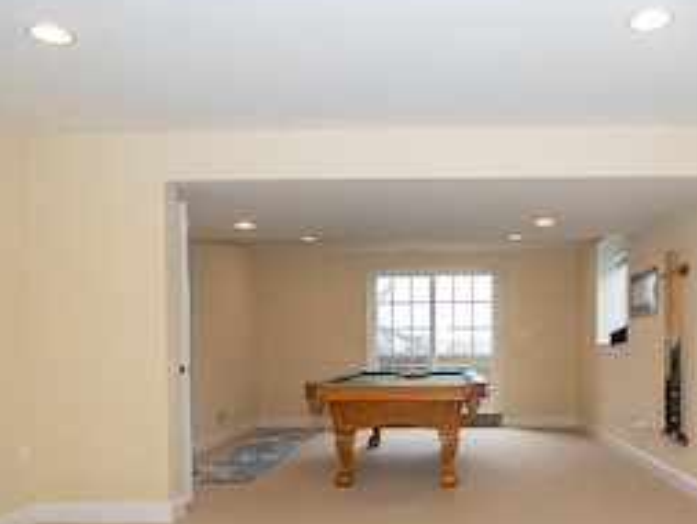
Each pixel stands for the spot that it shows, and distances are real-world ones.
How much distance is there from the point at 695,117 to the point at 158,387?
11.3ft

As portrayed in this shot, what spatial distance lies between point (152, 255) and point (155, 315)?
0.36m

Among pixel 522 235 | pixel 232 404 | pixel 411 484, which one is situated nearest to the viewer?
pixel 411 484

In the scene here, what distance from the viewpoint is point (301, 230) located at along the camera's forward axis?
600cm

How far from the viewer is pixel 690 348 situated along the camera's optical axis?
4.32 meters

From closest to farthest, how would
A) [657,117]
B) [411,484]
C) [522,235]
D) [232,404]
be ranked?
1. [657,117]
2. [411,484]
3. [522,235]
4. [232,404]

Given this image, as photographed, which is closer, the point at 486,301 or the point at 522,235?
the point at 522,235

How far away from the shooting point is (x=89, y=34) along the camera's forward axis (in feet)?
9.71

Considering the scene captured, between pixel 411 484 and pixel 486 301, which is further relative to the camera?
pixel 486 301

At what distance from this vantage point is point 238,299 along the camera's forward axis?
26.7ft

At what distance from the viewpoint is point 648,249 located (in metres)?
5.49

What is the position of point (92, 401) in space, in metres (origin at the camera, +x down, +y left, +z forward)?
(0.88, 1.49, 4.08)

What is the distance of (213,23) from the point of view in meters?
2.80

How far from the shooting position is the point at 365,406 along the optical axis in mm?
5010

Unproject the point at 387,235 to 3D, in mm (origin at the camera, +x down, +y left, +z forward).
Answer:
(-180, -424, 6281)

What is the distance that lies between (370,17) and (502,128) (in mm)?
1454

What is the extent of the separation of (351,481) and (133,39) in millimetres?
3407

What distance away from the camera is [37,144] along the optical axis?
14.2 feet

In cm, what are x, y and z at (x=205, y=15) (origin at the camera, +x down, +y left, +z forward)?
(-88, 50, 274)

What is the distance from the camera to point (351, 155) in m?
3.99

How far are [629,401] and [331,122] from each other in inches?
155

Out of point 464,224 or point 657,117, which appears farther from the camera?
point 464,224

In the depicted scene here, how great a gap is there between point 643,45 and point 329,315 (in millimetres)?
6161
